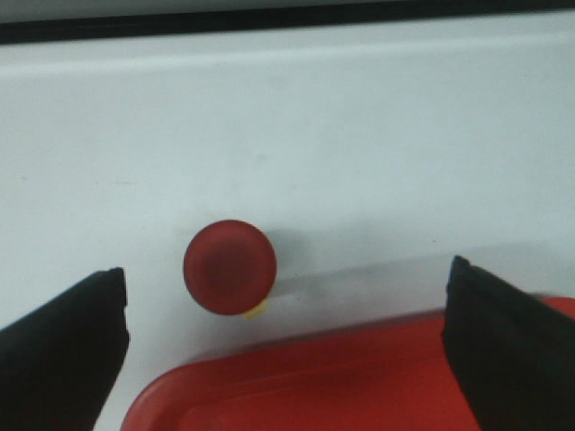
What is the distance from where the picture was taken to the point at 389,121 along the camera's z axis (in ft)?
0.973

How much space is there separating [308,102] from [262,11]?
6.9 cm

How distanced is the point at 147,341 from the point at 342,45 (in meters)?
0.221

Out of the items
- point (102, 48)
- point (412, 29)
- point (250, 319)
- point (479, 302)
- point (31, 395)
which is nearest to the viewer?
point (31, 395)

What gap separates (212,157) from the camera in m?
0.280

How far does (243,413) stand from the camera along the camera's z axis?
0.818ft

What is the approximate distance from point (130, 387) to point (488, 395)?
0.687 feet

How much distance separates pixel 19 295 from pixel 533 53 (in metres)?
0.362

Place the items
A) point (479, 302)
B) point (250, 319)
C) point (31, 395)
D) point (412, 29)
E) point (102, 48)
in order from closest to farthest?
1. point (31, 395)
2. point (479, 302)
3. point (250, 319)
4. point (102, 48)
5. point (412, 29)

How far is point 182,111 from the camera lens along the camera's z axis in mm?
283

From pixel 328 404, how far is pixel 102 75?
9.32 inches

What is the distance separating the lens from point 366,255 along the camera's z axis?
27.6 centimetres

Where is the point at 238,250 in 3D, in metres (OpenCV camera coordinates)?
(-0.021, 0.015, 0.197)

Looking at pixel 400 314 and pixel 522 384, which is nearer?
pixel 522 384

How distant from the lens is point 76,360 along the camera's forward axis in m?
0.082

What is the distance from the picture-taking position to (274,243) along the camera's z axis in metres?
0.272

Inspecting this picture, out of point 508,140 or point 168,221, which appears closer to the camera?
point 168,221

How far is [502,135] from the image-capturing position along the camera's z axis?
0.991 ft

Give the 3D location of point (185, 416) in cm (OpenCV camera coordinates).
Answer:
(-5.3, 10.5, 24.5)

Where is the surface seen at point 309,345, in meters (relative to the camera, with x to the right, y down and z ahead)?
(0.011, 0.066, 0.235)

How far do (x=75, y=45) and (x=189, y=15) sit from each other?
0.074 metres

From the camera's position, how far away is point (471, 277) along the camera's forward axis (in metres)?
0.094
